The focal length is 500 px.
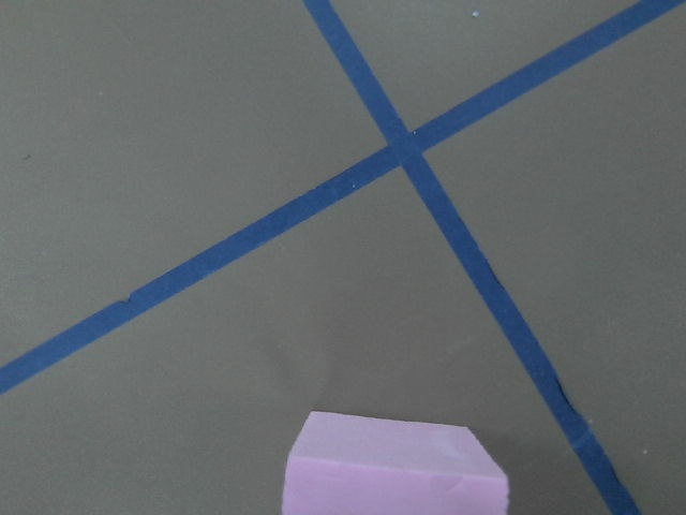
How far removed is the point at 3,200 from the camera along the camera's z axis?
0.22m

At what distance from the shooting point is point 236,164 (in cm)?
21.5

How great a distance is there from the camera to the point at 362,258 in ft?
0.69

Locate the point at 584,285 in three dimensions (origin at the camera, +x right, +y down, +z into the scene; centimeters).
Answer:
(10.0, 1.1, 20.5)

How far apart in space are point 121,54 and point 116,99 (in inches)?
0.81

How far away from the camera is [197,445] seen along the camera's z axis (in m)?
0.21

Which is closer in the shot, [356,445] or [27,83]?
[356,445]

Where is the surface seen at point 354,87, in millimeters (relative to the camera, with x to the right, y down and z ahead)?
(5, -74, 215)

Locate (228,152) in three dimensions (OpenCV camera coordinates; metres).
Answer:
(-0.049, -0.046, 0.215)

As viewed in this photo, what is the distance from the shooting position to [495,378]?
0.669 ft

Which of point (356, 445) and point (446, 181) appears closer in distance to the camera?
point (356, 445)

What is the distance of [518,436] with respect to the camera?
202mm

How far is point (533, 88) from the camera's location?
0.21 metres

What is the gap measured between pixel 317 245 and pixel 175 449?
0.10 m

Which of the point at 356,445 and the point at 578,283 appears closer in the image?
the point at 356,445

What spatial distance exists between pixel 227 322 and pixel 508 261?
12.0cm

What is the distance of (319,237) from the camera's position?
21.1cm

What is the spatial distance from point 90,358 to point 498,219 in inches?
7.17

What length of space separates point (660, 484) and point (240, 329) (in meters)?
0.18

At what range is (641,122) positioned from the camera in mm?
209

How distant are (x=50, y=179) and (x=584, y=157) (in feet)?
0.75
